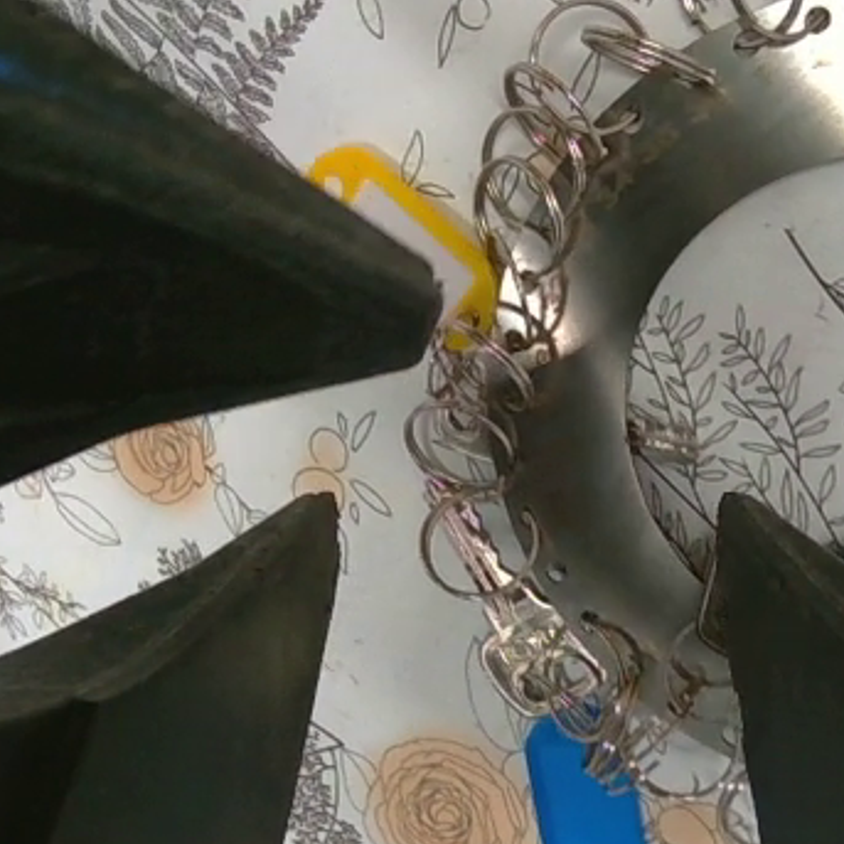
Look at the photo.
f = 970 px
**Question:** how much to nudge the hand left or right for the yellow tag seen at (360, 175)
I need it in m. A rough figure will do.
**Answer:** left 0.03 m

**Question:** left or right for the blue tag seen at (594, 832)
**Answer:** right

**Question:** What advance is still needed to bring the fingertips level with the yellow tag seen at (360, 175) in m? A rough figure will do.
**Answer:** 0.07 m

